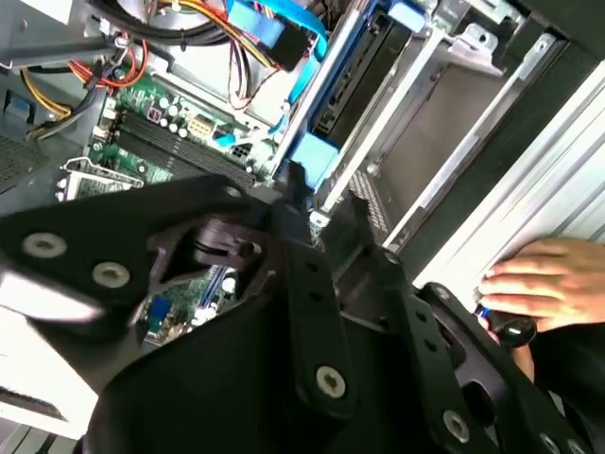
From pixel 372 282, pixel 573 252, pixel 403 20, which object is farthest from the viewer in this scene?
pixel 573 252

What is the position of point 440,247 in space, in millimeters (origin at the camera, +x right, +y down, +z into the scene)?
(78, 12, 207)

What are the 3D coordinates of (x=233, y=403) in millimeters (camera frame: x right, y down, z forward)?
(-11, 29, 61)

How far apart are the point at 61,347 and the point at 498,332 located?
0.436 m

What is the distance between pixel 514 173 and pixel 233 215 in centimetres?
35.4

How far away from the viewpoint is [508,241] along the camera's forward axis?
40.4cm

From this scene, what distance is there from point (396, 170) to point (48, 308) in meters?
0.284

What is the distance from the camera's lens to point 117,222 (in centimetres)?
7.8

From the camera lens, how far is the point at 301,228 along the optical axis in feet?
0.365

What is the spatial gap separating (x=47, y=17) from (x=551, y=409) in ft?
0.935

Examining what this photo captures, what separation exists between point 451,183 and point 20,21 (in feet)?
0.775

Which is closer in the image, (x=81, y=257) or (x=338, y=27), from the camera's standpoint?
(x=81, y=257)

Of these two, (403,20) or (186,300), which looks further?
(186,300)

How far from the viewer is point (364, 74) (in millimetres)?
185

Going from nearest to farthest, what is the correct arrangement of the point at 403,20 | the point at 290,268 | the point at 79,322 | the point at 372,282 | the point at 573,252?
the point at 79,322
the point at 290,268
the point at 372,282
the point at 403,20
the point at 573,252

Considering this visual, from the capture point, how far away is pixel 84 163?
34.3cm

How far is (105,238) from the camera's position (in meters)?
0.073

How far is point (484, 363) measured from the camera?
9.9cm

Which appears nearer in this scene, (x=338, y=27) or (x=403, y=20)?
(x=403, y=20)

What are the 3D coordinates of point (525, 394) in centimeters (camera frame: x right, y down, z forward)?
(5.4, 4.1, 8.9)

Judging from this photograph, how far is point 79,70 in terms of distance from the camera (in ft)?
0.914

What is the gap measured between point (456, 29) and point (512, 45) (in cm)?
2.6

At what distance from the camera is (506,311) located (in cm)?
40.2
